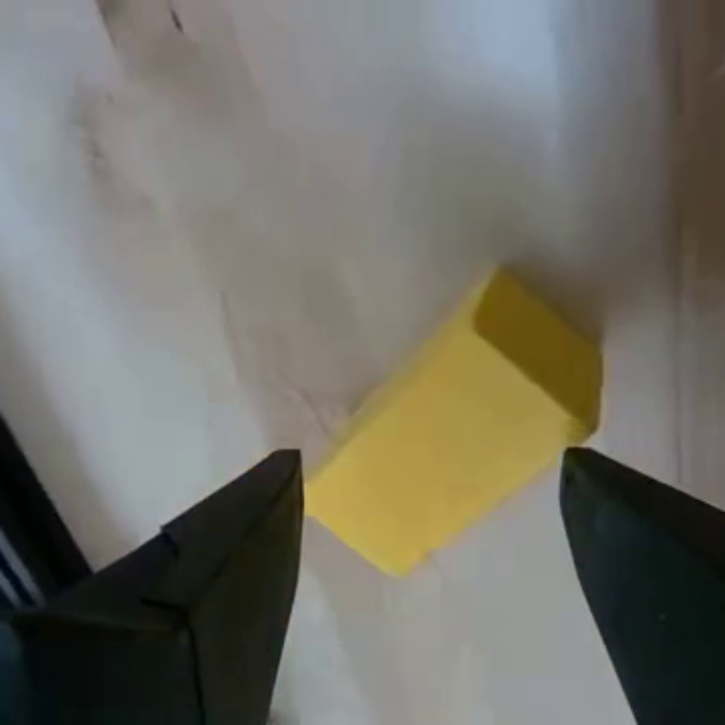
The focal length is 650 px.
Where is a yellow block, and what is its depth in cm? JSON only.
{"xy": [474, 419], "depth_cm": 11.5}
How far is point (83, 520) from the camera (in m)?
0.222
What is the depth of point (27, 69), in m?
0.144
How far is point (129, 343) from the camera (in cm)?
17.5
